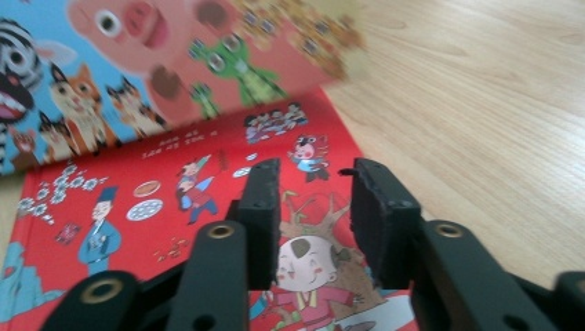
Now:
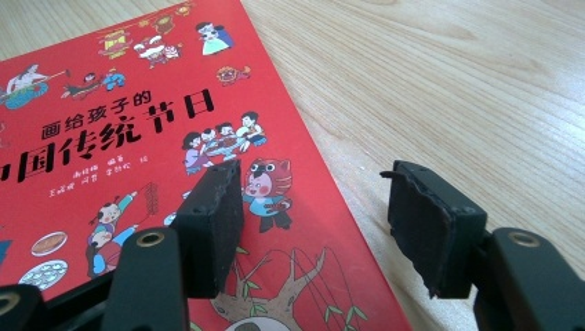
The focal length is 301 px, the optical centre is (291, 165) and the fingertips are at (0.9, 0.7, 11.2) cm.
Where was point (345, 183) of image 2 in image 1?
[368, 154]
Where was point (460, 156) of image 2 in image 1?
[454, 138]
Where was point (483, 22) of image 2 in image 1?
[474, 43]
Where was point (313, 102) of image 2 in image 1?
[341, 98]
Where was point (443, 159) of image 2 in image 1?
[441, 140]
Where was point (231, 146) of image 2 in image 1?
[281, 125]
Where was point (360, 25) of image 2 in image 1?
[377, 43]
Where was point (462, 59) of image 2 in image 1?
[457, 70]
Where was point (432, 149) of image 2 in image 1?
[433, 133]
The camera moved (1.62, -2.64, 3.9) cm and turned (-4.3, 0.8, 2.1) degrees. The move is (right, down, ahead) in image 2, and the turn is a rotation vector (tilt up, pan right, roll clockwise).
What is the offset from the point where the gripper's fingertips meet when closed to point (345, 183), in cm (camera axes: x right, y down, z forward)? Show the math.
Same point in image 1: (368, 154)
Lens distortion: small
Corrected for the turn = (368, 154) rotated by (4.3, -0.8, -2.1) degrees = (363, 129)
Disparity in y = 129 - 183 = -54 px
Pixels from centre = 129 - 165 = -36 px
Depth = (focal length * move down - pixels from centre * move ahead) / disparity = (301 * (-2.64) - (-36) * 3.9) / (-54) = (-794.64 - (-140.4)) / (-54) = -654.24 / (-54) = 12.1 cm
Right of the camera = (x - centre x) * depth / focal length = (345 - 291) * 12.1 / 301 = 2.2 cm
Down from the camera = (y - centre y) * depth / focal length = (183 - 165) * 12.1 / 301 = 0.7 cm
From the fingertips = (right, down, depth) - fingertips = (2.2, 0.7, 12.1) - (0.9, 0.7, 11.2) = (1.3, 0.0, 0.9) cm
Between the fingers? maybe
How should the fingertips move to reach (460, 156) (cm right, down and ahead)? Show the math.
Same point in image 1: (454, 138)
Lens distortion: small
Corrected for the turn = (454, 138) rotated by (4.3, -0.8, -2.1) degrees = (449, 109)
Disparity in y = 109 - 156 = -47 px
Pixels from centre = 109 - 165 = -56 px
Depth = (focal length * move down - pixels from centre * move ahead) / disparity = (301 * (-2.64) - (-56) * 3.9) / (-47) = (-794.64 - (-218.4)) / (-47) = -576.24 / (-47) = 12.3 cm
Right of the camera = (x - centre x) * depth / focal length = (460 - 291) * 12.3 / 301 = 6.9 cm
Down from the camera = (y - centre y) * depth / focal length = (156 - 165) * 12.3 / 301 = -0.4 cm
From the fingertips = (right, down, depth) - fingertips = (6.9, -0.4, 12.3) - (0.9, 0.7, 11.2) = (6.0, -1.1, 1.1) cm
Between the fingers? no
